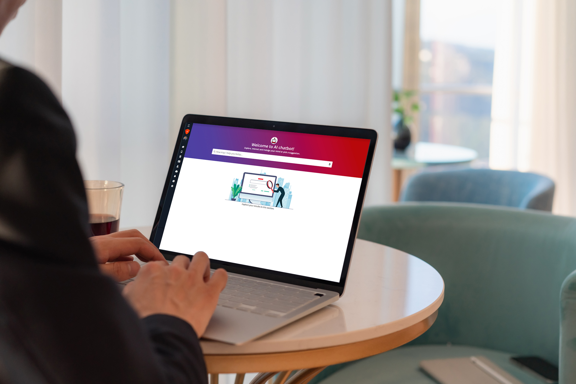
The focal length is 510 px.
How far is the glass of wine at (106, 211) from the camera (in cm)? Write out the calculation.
Endpoints: (102, 180), (102, 235)
Actual span ≈ 9.9 cm
Span in the image = 235 - 180 = 55 px
Depth = focal length * actual span / span in the image = 510 * 9.9 / 55 = 91.8 cm
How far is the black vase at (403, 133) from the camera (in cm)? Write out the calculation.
Endpoints: (402, 119), (397, 150)
Actual span ≈ 17.4 cm
Span in the image = sqrt((402 - 397)^2 + (150 - 119)^2) = 31 px
Depth = focal length * actual span / span in the image = 510 * 17.4 / 31 = 286.3 cm
